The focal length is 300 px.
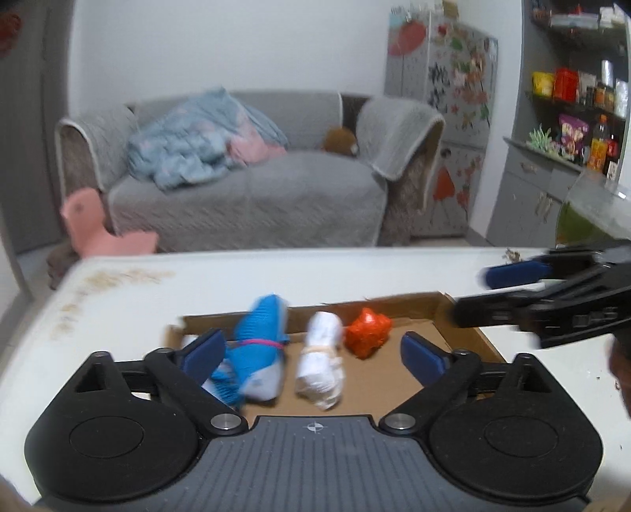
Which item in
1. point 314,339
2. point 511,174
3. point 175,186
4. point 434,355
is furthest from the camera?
point 511,174

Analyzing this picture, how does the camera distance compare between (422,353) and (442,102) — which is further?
(442,102)

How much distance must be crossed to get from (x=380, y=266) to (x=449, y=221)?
1283 mm

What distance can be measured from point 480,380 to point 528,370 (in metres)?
0.018

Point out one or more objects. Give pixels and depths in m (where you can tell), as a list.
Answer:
- cardboard tray (465, 342)
- blue sock roll (256, 347): 0.248 m

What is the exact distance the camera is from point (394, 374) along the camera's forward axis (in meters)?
0.277

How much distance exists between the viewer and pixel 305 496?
0.126ft

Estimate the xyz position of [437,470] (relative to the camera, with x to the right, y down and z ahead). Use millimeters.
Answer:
(24, 40, 43)

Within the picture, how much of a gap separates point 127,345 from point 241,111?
4.330 feet

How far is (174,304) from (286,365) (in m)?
0.175

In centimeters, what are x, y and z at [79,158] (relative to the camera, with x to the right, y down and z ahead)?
(-90.7, -40.0, 80.4)

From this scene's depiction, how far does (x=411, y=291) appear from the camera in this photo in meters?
0.408

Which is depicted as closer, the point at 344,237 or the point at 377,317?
the point at 377,317

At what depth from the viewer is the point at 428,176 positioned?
117.3 centimetres

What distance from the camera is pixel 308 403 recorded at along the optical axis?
24.5cm

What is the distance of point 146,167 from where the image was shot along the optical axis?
3.329 feet

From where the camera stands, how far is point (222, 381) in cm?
22.2

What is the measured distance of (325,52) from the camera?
134.2cm
